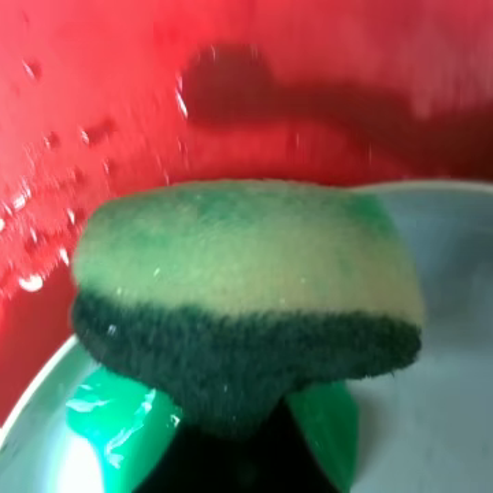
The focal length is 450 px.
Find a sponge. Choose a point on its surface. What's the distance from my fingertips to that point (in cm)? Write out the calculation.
Where the fingertips would meet: at (237, 405), depth ~ 9.5 cm
Sponge: at (248, 301), depth ~ 6.6 cm
Forward = object depth - fingertip depth = 6.6 - 9.5 = -2.9 cm
Right of the fingertips ~ 0.2 cm
Down from the fingertips ~ -2.6 cm
Distance = sqrt(forward**2 + right**2 + down**2) = sqrt((-2.9)**2 + 0.2**2 + (-2.6)**2) = 3.9 cm
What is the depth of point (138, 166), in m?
0.09
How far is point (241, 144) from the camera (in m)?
0.10
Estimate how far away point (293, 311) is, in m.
0.07
